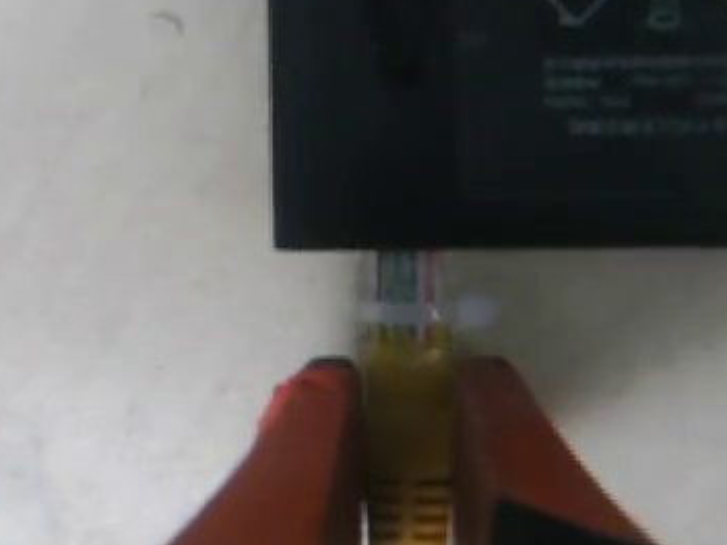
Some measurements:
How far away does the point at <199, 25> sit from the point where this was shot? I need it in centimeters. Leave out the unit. 12.8
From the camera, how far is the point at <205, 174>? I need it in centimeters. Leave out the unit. 13.2
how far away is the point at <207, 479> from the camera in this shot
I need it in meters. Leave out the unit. 0.140
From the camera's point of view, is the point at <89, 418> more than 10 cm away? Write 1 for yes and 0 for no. 1
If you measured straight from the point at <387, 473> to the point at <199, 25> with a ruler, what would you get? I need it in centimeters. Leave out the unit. 6.0
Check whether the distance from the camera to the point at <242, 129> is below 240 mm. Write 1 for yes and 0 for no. 1
